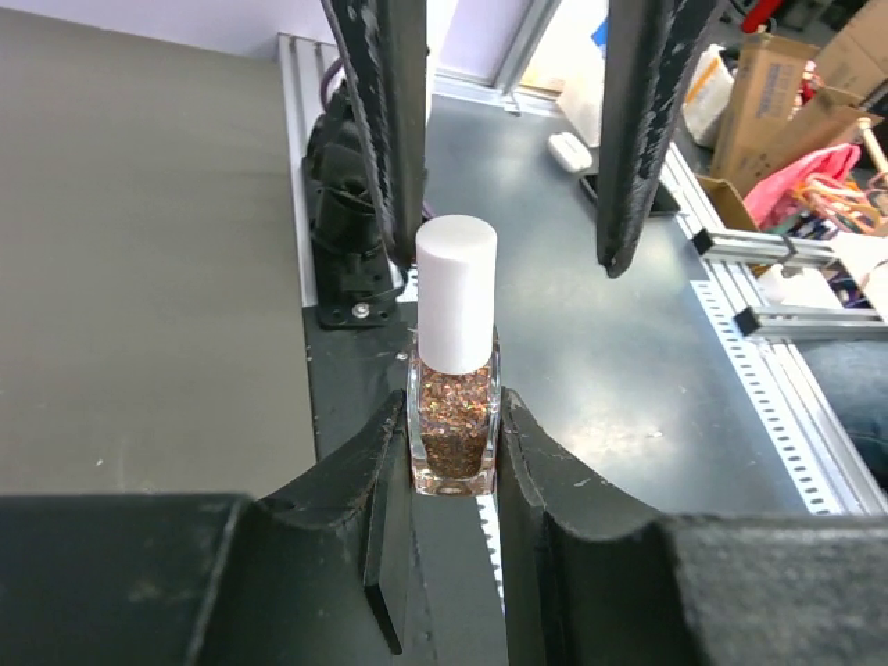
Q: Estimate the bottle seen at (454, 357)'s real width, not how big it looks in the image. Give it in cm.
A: 1.9 cm.
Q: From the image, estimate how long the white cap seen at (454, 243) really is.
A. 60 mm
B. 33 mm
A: B
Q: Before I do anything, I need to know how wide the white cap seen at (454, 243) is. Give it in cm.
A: 1.5 cm.
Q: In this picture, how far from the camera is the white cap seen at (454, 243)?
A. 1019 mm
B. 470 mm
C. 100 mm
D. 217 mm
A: C
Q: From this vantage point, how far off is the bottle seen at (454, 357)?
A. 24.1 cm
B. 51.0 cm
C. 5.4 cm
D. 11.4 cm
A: D
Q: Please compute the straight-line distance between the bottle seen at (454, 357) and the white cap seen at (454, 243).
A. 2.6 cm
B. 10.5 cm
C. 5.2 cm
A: A
